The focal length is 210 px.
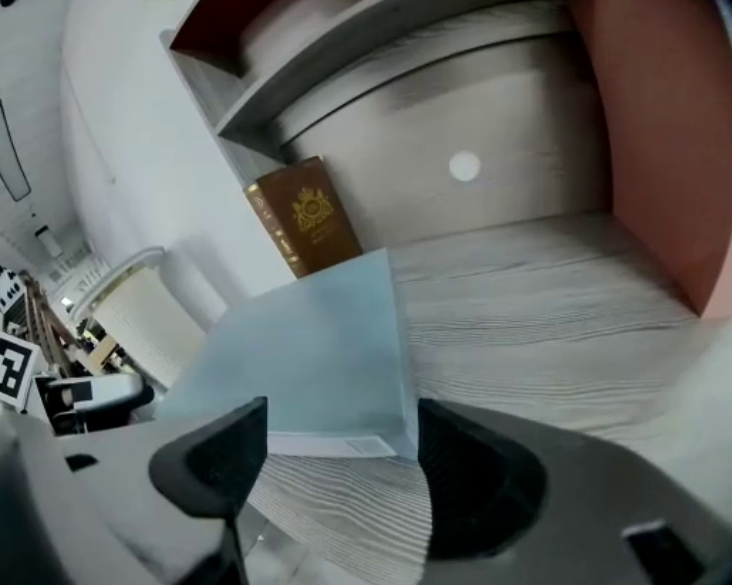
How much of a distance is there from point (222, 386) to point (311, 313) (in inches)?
4.66

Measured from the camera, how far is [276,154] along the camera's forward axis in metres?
0.358

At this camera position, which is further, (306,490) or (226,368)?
(226,368)

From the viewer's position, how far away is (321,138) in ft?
1.117

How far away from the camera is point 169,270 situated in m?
0.974

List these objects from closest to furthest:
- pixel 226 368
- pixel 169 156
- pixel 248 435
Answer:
pixel 248 435, pixel 226 368, pixel 169 156

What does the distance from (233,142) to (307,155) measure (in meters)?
0.141

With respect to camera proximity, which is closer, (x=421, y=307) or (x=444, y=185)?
(x=421, y=307)

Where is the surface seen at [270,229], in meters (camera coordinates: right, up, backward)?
(-0.148, 0.101, -0.309)

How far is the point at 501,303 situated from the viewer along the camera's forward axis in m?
0.216

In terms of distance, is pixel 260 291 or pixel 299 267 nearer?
pixel 299 267

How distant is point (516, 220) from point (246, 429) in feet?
1.452

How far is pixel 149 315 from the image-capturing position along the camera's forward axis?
53.3 centimetres

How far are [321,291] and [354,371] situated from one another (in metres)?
0.138

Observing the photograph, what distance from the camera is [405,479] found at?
120mm

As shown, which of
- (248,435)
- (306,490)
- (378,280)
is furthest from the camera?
(378,280)

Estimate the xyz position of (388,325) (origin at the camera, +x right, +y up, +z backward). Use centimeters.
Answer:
(1.8, -2.7, -17.1)

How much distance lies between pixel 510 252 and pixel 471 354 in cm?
18.2

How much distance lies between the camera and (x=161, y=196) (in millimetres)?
591

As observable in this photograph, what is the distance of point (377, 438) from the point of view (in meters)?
0.109

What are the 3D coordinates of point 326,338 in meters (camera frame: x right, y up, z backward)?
(-0.035, -0.042, -0.188)

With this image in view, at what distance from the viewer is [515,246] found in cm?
28.3

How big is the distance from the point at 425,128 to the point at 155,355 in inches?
39.29
